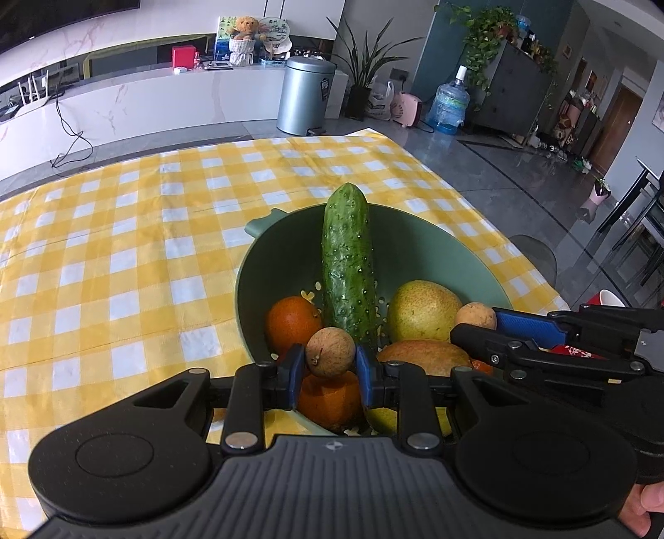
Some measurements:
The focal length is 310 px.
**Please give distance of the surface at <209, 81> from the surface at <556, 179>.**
Roughly 3.0 m.

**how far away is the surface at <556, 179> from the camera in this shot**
Close to 2.4 m.

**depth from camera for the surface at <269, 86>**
It's roughly 1.4 m from the lens.

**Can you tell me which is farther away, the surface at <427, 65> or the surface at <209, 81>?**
That would be the surface at <427, 65>.

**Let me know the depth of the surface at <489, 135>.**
Approximately 2.6 m.

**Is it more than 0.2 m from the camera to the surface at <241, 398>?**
No.

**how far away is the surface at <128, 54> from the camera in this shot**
Depth: 1.0 m.

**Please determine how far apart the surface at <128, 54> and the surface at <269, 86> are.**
Best guess: 0.8 m.

